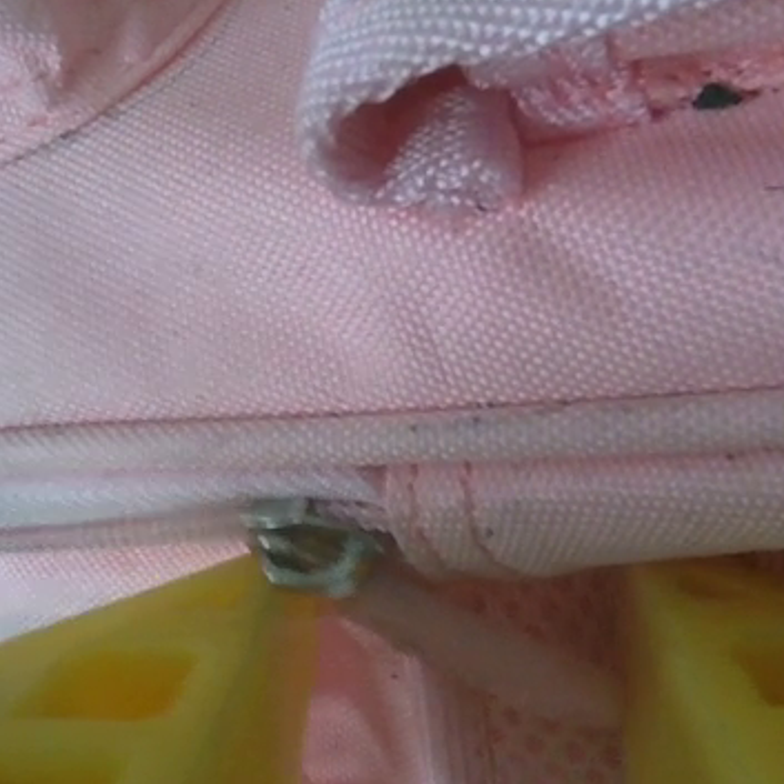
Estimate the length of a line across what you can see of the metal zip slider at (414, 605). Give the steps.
True span ~ 4.2 cm
Edge pixels: (245, 516), (620, 714)
Span in pixels = sqrt((620 - 245)**2 + (714 - 516)**2) = 424 px
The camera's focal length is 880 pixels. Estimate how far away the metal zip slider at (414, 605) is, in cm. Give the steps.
Depth = focal length * true span / span in pixels = 880 * 4.2 / 424 = 8.7 cm
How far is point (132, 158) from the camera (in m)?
0.09
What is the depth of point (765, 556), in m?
0.08
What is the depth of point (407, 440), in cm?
7.4
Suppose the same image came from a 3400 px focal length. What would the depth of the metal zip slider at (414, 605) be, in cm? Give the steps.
Depth = focal length * true span / span in pixels = 3400 * 4.2 / 424 = 33.7 cm
